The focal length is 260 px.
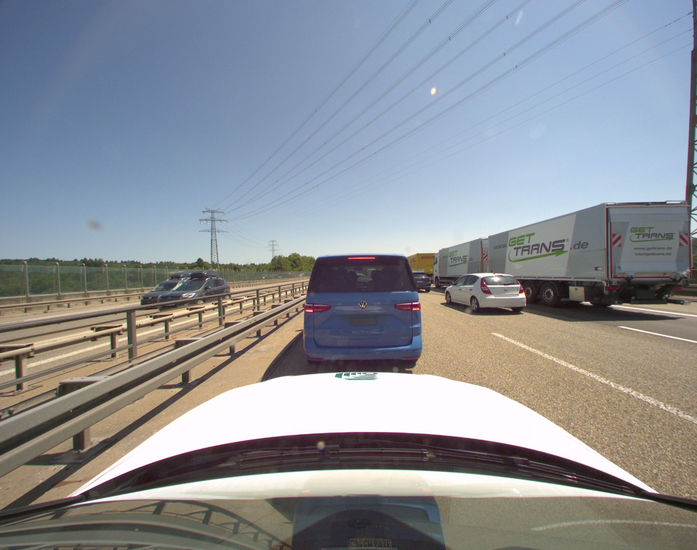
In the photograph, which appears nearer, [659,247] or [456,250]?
[659,247]

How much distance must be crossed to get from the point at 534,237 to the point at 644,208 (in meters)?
3.60

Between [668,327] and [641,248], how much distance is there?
2855 millimetres

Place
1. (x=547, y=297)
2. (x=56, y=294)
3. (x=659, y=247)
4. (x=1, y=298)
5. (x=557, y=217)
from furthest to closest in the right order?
(x=56, y=294) → (x=1, y=298) → (x=547, y=297) → (x=557, y=217) → (x=659, y=247)

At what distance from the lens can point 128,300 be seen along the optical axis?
26769 mm

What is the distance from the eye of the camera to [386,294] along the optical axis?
3.86m

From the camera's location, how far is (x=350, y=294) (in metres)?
3.89

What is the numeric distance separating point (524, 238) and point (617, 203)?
4.15 metres

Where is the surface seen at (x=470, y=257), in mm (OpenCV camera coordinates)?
(8424, -1151, 17928)

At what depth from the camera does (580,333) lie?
6.20 metres

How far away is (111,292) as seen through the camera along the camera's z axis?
2580cm

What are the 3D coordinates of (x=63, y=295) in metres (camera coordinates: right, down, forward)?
(-22.94, 1.63, 21.62)

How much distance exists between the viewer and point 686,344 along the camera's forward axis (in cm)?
516

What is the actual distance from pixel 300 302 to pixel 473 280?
668 centimetres

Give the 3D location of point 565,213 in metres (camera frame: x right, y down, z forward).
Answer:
(8.25, -2.30, 9.78)

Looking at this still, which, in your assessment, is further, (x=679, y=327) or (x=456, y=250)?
(x=456, y=250)

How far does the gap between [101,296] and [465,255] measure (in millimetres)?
32155

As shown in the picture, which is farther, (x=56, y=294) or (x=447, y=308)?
(x=56, y=294)

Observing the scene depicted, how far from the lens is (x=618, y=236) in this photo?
26.5ft

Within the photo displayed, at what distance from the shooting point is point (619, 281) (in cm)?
832

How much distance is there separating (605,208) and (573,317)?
3.58m

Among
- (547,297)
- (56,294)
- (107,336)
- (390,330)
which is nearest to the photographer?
(390,330)

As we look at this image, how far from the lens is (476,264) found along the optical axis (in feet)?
55.8
